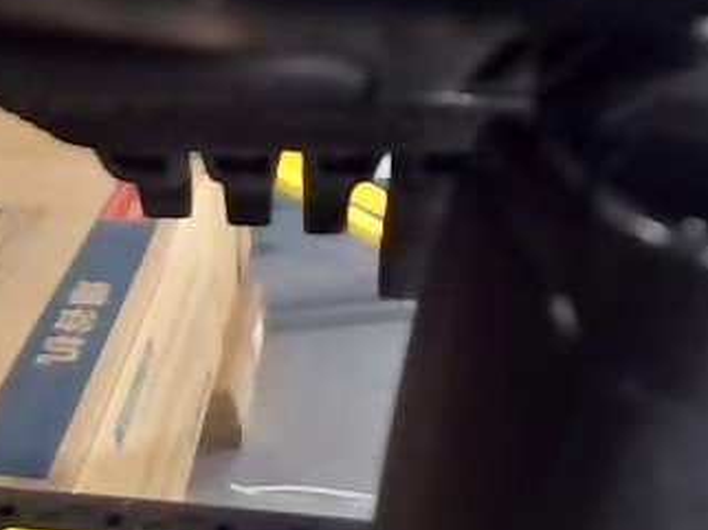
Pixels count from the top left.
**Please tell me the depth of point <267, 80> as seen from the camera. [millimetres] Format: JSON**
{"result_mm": 50}

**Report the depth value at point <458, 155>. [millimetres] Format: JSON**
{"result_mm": 62}

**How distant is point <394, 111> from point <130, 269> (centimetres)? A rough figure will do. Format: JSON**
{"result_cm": 67}

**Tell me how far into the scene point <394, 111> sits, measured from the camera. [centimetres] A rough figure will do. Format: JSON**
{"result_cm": 5}

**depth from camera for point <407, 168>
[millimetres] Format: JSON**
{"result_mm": 81}

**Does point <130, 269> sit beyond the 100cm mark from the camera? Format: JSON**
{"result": false}

